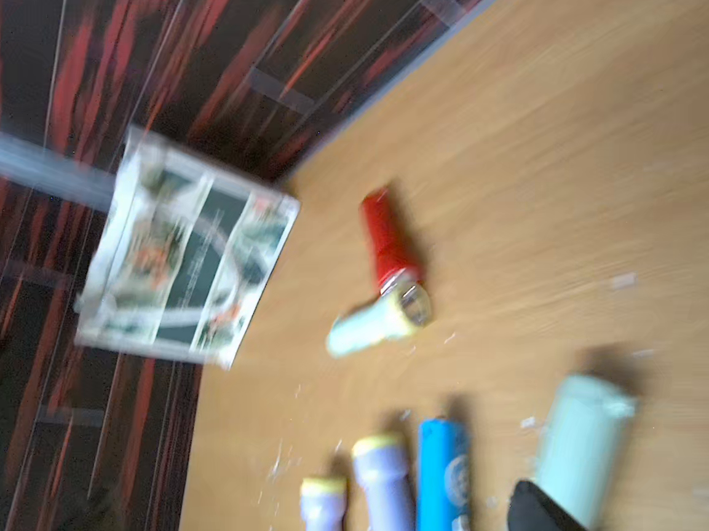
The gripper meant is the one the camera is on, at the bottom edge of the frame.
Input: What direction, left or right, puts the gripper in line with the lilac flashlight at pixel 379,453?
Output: right
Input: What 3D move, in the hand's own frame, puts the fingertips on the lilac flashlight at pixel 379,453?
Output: right 6.7 cm, down 20.4 cm and forward 19.6 cm
